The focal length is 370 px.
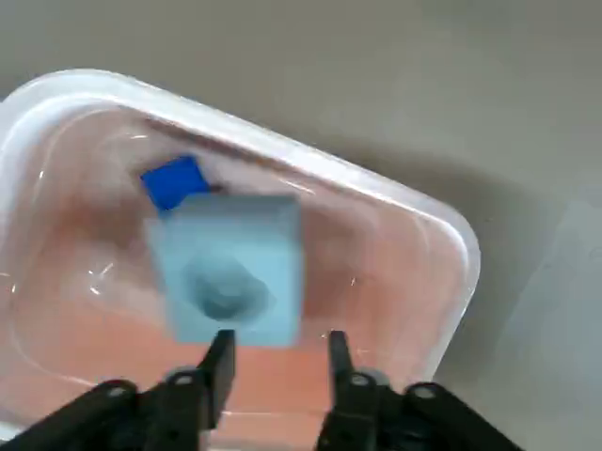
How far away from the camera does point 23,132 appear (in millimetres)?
191

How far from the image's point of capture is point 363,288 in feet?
1.348

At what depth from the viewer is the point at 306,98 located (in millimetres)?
350

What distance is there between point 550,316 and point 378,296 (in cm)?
27.9

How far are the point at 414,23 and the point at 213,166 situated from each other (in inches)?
9.48

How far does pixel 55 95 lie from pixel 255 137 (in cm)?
10.4

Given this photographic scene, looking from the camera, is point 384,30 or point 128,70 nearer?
point 128,70

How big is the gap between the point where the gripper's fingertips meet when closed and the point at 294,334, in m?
0.080

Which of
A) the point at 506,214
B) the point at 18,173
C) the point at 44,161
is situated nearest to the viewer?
the point at 18,173

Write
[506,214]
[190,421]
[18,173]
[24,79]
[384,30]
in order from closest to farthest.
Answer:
1. [190,421]
2. [18,173]
3. [24,79]
4. [384,30]
5. [506,214]

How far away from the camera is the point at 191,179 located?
308 mm

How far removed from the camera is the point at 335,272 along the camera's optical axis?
0.402m

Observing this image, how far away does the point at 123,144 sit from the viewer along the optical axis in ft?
1.032

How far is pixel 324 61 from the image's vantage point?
34.5 centimetres

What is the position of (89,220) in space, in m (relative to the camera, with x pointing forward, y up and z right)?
(0.322, 0.009, -0.189)

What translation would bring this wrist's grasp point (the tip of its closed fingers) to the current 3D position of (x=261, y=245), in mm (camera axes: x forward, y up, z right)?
(52, 42, -15)

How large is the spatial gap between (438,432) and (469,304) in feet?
1.352

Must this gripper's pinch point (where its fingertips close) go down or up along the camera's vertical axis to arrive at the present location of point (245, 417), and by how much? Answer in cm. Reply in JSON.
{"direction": "down", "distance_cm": 11.3}

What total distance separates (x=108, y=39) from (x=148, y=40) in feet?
0.101

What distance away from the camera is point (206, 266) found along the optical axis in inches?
8.24

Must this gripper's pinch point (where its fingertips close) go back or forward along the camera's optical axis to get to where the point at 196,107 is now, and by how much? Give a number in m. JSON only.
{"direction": "forward", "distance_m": 0.042}

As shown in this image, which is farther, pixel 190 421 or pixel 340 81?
pixel 340 81

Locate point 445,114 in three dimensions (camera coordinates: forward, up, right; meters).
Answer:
(0.388, 0.125, 0.152)

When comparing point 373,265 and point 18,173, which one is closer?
point 18,173

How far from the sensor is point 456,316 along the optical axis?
0.286m

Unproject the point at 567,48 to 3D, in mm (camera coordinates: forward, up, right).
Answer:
(398, 201, 291)

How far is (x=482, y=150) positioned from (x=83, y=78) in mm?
387
